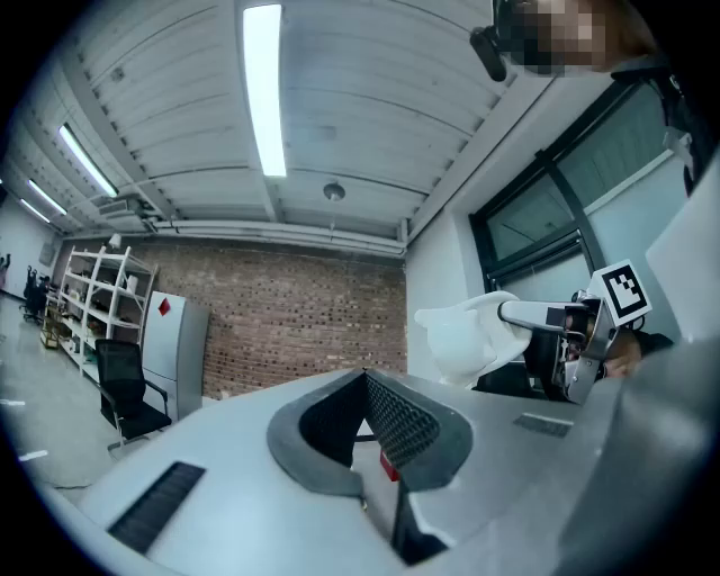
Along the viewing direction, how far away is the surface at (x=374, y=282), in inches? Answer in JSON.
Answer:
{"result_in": 89.9}
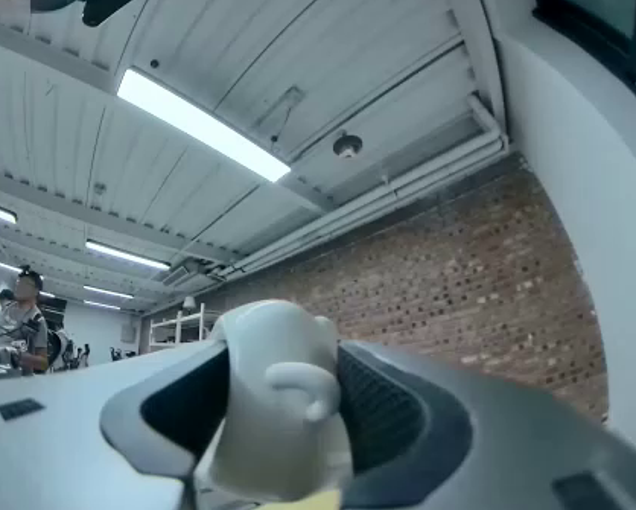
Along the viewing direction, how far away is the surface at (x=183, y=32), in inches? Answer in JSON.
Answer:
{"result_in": 29.9}
